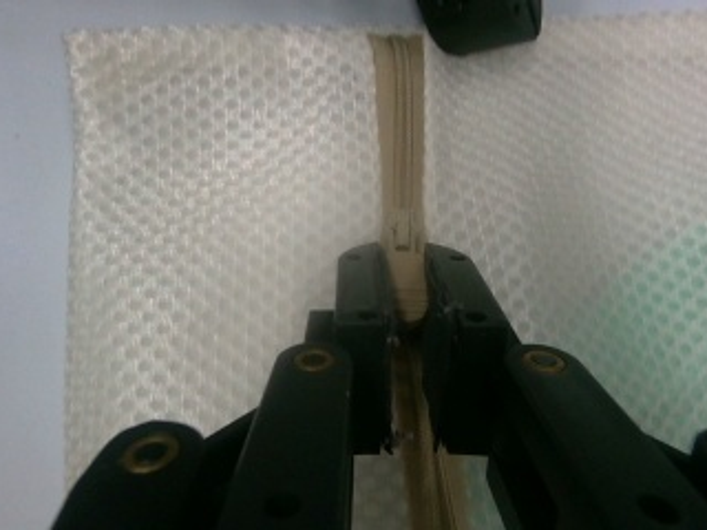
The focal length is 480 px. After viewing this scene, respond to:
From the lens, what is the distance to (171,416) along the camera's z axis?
110mm

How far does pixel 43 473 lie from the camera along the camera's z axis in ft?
0.361

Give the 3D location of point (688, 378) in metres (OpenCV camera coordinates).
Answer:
(0.081, 0.028, 0.116)

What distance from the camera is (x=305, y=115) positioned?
126mm

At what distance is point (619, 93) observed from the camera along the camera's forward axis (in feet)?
0.437

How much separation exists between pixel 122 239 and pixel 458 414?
9.1cm

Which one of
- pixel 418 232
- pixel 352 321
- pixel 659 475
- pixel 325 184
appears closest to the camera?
pixel 659 475

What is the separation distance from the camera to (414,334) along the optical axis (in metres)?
0.090

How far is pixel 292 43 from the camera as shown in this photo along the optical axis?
129mm

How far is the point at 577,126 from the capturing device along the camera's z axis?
13.1cm

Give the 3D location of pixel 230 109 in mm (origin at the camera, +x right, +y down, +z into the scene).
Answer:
(-32, -40, 124)

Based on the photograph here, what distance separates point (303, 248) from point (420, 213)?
0.031m

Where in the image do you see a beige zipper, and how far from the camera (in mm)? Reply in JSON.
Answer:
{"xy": [401, 208], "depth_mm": 107}

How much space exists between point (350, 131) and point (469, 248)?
4.3 centimetres

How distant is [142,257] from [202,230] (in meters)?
0.016

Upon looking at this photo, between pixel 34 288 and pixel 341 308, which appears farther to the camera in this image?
pixel 34 288

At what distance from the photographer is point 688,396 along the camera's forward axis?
0.114 meters

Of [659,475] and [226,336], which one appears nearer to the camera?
[659,475]
